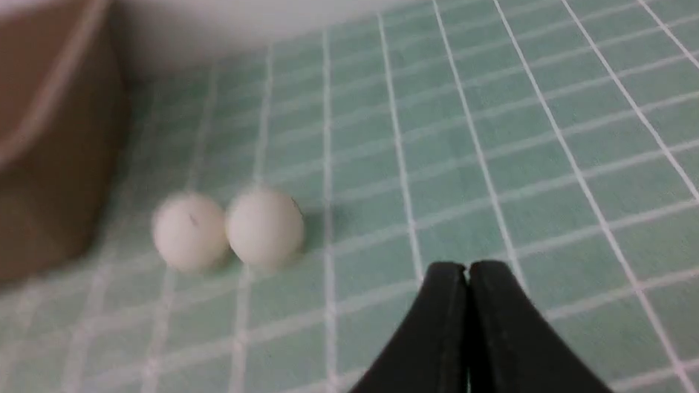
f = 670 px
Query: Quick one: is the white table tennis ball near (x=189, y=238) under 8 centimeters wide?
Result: yes
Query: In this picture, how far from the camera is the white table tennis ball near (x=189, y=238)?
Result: 36.0 centimeters
